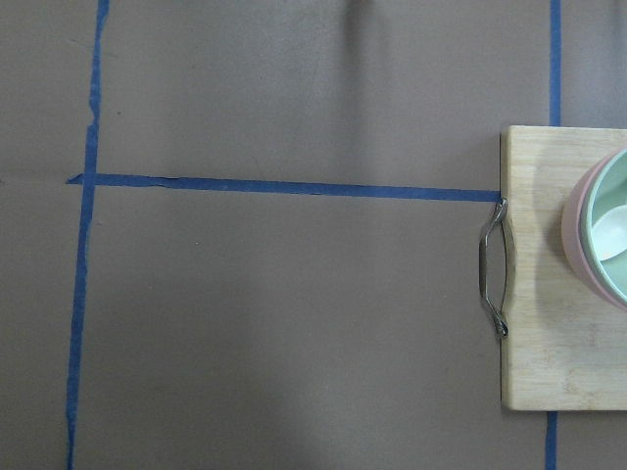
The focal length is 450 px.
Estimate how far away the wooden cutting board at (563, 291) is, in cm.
38.0
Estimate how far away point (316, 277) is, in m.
0.385
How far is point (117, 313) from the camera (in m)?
0.375
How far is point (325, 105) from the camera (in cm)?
39.5
